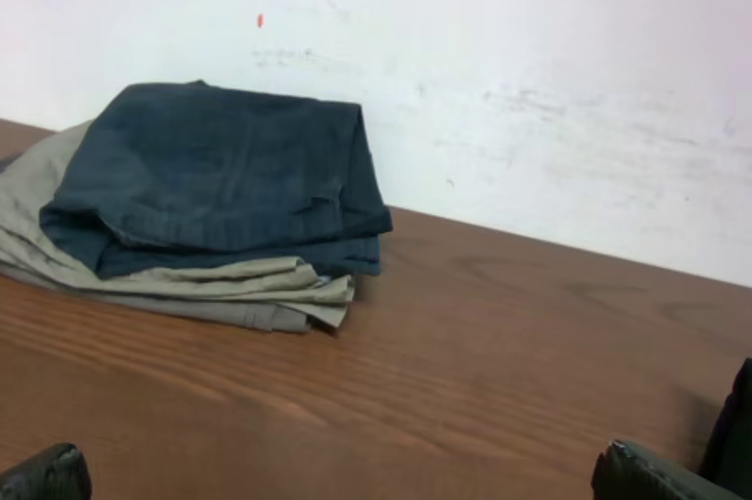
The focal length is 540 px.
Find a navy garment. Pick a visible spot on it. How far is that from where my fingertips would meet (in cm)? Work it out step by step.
Where the fingertips would meet: at (339, 471), depth ≈ 9.5 cm
Navy garment: at (218, 176), depth ≈ 43.0 cm
Forward = object depth − fingertip depth = 43.0 − 9.5 = 33.5 cm
Right of the fingertips ≈ -10.1 cm
Down from the fingertips ≈ -11.9 cm
Distance = √(forward² + right² + down²) = √(33.5² + (-10.1)² + (-11.9)²) = 37.0 cm
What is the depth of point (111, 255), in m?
0.37
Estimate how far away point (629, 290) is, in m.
0.54
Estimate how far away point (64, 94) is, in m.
0.61
